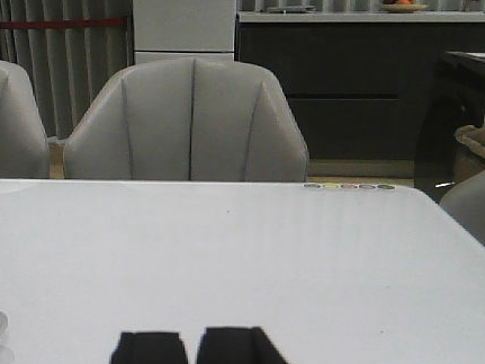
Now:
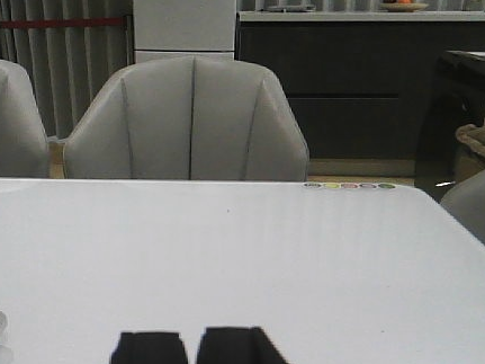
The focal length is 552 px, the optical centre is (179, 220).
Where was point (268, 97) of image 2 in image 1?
[268, 98]
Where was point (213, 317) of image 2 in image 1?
[212, 317]
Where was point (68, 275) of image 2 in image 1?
[68, 276]
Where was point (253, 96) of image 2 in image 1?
[253, 97]
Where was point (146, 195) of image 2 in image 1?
[146, 196]
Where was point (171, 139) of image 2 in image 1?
[171, 139]
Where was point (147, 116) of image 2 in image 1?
[147, 117]
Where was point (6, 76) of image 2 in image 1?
[6, 76]
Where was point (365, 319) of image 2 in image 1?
[364, 319]
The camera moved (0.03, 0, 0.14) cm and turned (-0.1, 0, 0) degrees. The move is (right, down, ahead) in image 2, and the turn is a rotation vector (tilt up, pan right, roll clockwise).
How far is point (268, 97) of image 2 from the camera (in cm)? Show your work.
Same point in image 1: (268, 98)
Lens distortion: small
Without the rotation = (268, 98) rotated by (0.1, 0, 0) degrees = (268, 97)
Shift in x = 268 - 268 = 0 px, too small to triangulate
Estimated depth ≈ 111.1 cm
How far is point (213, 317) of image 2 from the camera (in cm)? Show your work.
Same point in image 1: (212, 317)
Lens distortion: small
Without the rotation = (212, 317) rotated by (0.1, 0, 0) degrees = (212, 316)
Shift in x = 212 - 213 = -1 px, too small to triangulate
Estimated depth ≈ 51.4 cm
